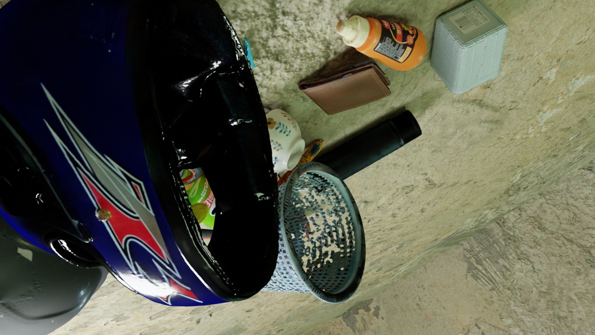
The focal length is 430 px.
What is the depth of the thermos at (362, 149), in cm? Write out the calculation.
Opposite edges: (329, 167), (416, 119)
True span parallel to the image plane: about 20.6 cm
Span in the image = sqrt((416 - 329)^2 + (167 - 119)^2) = 99 px
Depth = focal length * true span / span in the image = 430 * 20.6 / 99 = 89.5 cm
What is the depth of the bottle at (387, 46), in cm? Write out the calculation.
Opposite edges: (335, 29), (426, 50)
True span parallel to the image plane: about 13.4 cm
Span in the image = sqrt((426 - 335)^2 + (50 - 29)^2) = 93 px
Depth = focal length * true span / span in the image = 430 * 13.4 / 93 = 62.0 cm
